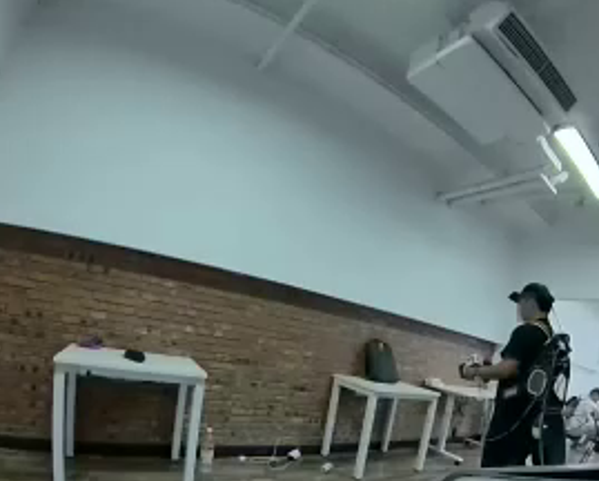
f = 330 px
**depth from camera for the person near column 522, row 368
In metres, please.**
1.647 m.

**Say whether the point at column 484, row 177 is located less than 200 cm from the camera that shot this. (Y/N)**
N.

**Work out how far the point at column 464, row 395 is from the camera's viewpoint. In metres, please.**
2.998 m.

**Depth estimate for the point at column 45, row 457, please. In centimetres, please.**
161.9 cm.

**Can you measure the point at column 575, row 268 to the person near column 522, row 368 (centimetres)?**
281.4 cm.

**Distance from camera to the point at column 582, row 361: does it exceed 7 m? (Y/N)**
N.

